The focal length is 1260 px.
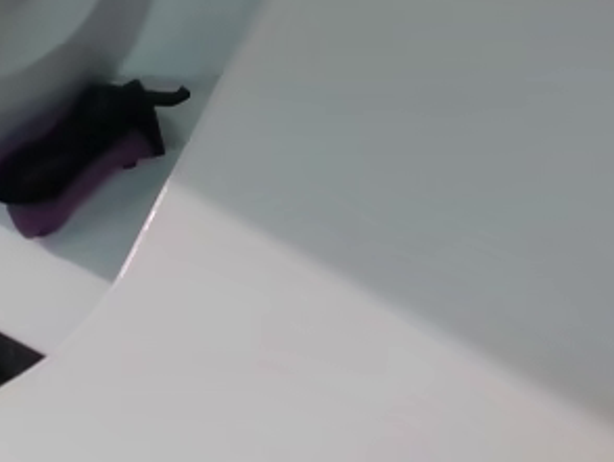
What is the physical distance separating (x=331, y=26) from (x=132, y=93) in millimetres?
521

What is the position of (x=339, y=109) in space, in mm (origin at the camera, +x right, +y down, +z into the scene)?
(6, -23, 242)

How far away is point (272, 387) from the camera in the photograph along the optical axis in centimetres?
23.3

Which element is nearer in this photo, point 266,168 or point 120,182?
point 266,168

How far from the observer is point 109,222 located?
755mm

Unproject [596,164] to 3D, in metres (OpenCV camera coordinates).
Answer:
(0.053, -0.012, 0.236)

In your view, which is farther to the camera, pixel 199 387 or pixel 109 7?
pixel 109 7

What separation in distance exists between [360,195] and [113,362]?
56 millimetres

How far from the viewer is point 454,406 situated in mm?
230

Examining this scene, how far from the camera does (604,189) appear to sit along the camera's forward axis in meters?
0.235

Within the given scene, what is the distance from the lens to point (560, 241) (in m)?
0.234

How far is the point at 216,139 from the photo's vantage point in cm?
24.3

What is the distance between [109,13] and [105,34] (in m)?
0.014

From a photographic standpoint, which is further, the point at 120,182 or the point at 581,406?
the point at 120,182

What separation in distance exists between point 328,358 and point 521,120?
5.7cm

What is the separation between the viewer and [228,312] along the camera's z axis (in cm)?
23.6

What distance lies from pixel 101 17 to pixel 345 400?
53.0 centimetres

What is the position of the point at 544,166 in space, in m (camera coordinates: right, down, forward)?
(0.044, -0.012, 0.237)

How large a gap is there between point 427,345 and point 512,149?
0.132 feet

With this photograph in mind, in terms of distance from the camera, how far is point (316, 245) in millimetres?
237

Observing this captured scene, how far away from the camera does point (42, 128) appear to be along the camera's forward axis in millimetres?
752
